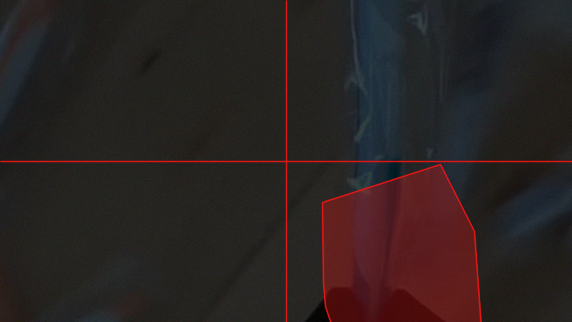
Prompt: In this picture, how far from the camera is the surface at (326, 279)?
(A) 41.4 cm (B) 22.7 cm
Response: B

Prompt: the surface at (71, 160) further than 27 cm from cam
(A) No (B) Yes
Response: A

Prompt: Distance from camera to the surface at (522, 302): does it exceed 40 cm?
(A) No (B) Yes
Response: A

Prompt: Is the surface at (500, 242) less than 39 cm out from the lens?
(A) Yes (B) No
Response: A

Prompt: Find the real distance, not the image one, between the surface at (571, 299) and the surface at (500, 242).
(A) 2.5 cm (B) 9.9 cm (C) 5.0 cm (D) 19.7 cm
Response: C

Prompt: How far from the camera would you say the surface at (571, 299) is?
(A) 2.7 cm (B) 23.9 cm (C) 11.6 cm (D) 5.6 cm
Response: B

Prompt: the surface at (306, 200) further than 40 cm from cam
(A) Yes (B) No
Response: B

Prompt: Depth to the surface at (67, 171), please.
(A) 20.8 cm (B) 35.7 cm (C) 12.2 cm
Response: A

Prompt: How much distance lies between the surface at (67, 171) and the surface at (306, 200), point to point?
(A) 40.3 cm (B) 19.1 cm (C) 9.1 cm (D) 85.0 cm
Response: C

